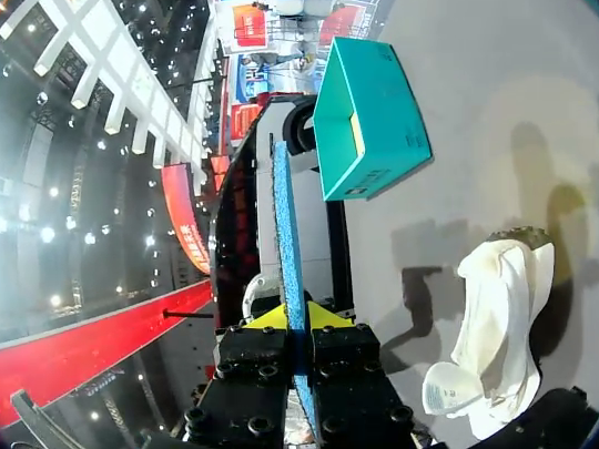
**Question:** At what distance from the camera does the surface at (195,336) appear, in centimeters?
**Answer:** Around 592.7 cm.

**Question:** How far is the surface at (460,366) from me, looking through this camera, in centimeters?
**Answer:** That's 17.8 cm.

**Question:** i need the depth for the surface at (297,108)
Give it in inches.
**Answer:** Its depth is about 110.8 in.

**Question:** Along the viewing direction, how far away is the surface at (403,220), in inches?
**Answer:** Approximately 20.0 in.

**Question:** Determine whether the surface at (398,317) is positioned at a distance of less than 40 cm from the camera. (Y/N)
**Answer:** N

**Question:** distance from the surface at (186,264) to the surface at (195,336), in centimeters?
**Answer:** It comes to 224.5 cm.

